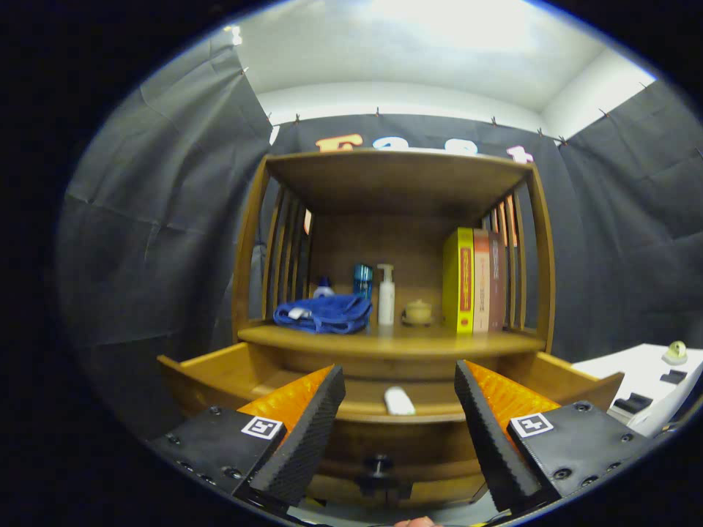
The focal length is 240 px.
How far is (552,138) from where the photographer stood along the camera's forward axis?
3.794ft

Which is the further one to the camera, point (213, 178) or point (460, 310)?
point (213, 178)

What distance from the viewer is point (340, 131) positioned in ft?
4.422

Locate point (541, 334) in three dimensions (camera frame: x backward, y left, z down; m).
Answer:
(-0.307, -0.328, 0.144)

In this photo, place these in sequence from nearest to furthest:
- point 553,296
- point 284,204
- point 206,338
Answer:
point 553,296
point 284,204
point 206,338

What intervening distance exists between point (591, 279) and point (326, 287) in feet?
4.499

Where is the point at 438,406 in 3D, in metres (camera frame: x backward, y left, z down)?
(-0.302, -0.126, 0.266)

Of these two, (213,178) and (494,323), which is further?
(213,178)

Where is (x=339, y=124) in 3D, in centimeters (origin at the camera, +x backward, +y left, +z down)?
(-138.1, 14.1, -108.5)

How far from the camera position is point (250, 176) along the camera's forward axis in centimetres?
119.5

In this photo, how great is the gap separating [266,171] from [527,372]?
2.336 ft

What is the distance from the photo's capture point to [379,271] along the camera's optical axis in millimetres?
726

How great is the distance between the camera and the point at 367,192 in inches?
23.71

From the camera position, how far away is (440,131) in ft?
4.116

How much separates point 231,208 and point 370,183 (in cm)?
82.4

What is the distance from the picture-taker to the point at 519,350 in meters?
0.303

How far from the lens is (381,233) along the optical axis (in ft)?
2.476

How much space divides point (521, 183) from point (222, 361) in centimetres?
72.3

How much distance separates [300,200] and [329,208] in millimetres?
101

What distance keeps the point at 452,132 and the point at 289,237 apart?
4.414ft

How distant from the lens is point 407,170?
474mm

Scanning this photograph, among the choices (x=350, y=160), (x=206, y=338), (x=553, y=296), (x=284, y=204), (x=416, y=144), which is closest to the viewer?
(x=553, y=296)
